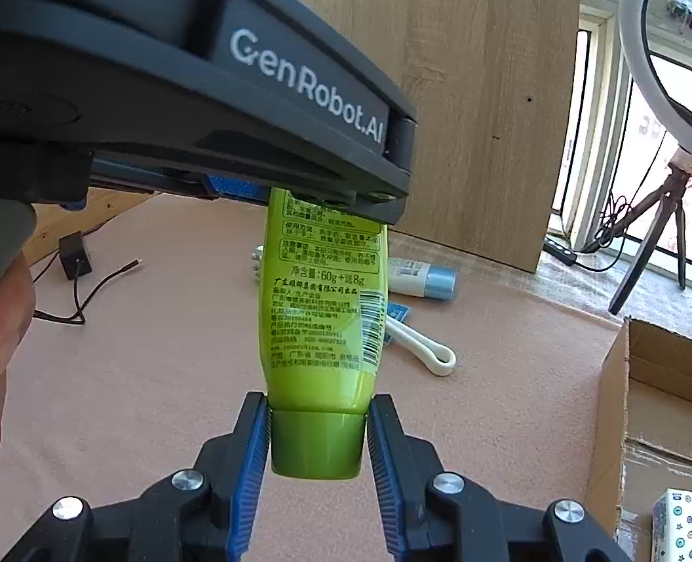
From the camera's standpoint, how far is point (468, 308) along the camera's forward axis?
0.414 m

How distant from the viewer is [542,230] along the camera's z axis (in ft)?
1.472

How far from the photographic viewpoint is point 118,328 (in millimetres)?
381

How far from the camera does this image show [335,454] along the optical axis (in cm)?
10.2

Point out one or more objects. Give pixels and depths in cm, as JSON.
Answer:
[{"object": "tube", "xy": [326, 319], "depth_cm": 11.5}]

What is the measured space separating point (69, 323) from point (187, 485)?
0.418 metres

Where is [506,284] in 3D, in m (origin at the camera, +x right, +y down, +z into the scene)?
(0.190, 0.003, 0.453)

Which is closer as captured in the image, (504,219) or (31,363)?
(31,363)

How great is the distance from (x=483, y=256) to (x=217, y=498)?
0.480m

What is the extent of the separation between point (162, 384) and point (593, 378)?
1.310 feet

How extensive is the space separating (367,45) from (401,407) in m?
0.443

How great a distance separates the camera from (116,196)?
603mm

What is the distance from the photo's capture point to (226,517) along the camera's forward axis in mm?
68

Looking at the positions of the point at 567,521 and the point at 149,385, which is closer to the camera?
the point at 567,521

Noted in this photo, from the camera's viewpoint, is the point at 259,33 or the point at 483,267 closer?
the point at 259,33

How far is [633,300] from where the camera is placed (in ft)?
1.413

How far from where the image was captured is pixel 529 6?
35.6cm

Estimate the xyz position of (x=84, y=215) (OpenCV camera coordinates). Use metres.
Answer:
(-0.424, -0.114, 0.556)
